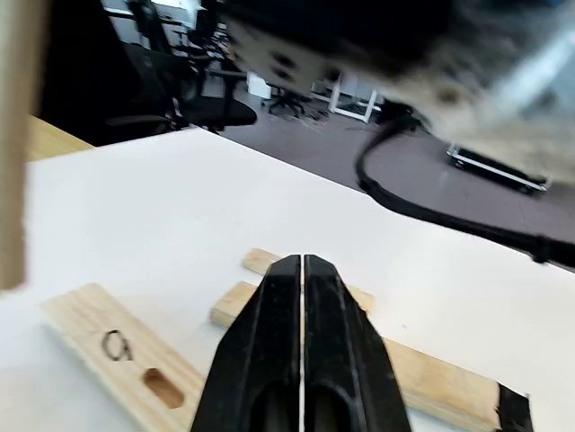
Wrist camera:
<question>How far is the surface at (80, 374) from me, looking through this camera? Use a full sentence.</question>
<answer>From the lens, the surface at (80, 374) is about 173 millimeters away.</answer>
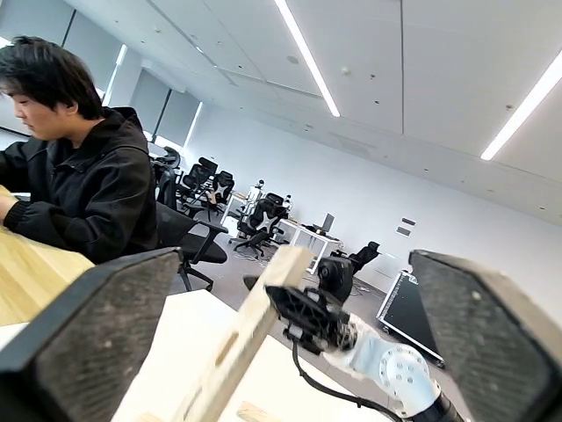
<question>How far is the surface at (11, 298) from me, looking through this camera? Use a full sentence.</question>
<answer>From the lens, the surface at (11, 298) is about 473 millimeters away.</answer>
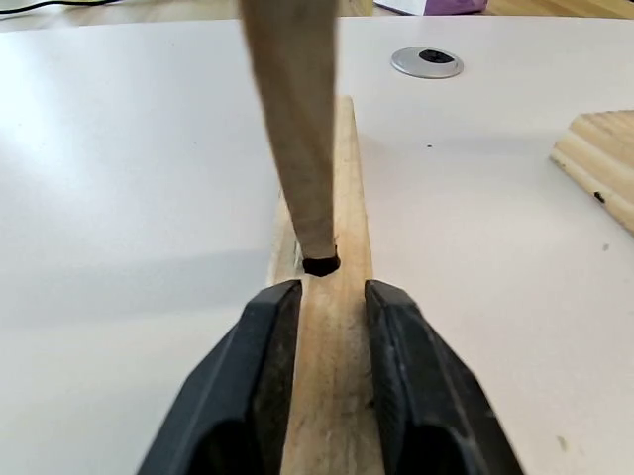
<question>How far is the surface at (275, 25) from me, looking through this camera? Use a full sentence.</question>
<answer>From the lens, the surface at (275, 25) is about 39 millimeters away.</answer>
